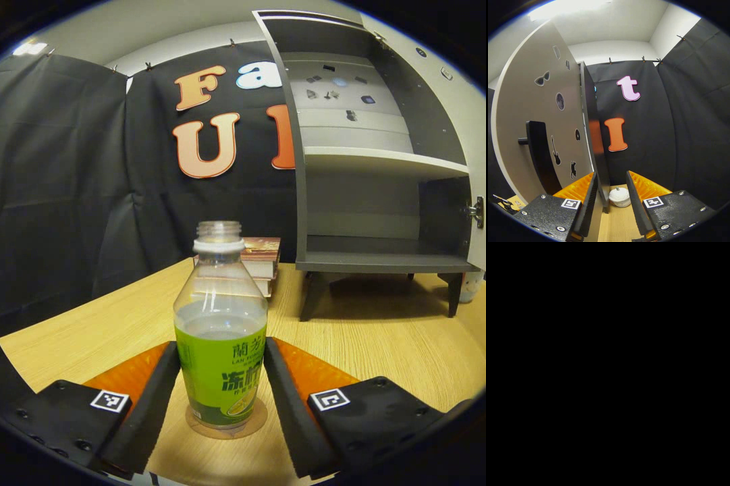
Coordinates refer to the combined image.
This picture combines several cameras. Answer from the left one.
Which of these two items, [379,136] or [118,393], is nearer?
[118,393]

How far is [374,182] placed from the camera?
0.50 m

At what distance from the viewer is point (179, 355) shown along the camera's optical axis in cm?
12.0

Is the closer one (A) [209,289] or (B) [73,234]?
(A) [209,289]

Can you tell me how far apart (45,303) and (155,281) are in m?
0.49

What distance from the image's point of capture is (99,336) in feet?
1.00

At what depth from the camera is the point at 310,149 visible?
0.31 meters

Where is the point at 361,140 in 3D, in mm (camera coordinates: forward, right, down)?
(512, 364, -345)

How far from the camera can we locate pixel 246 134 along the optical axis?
29.26 inches

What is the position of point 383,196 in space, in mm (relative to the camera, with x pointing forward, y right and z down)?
(502, 399, -148)

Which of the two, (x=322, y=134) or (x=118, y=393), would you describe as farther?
(x=322, y=134)

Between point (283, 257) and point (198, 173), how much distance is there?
20.45 inches

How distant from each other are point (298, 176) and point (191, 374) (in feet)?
1.09

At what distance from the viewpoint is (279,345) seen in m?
0.13

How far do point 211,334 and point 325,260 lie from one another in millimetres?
311

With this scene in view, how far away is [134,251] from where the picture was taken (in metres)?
0.93

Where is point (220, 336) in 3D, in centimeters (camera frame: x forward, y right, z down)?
(10.4, -1.1, 5.6)

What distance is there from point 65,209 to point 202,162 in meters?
0.60

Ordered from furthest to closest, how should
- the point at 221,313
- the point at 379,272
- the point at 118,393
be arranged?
1. the point at 379,272
2. the point at 221,313
3. the point at 118,393

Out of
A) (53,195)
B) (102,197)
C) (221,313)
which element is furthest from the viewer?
(102,197)

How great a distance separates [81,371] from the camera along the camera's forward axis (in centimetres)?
19.8

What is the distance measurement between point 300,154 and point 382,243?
1.118 ft

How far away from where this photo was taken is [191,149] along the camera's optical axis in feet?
2.72
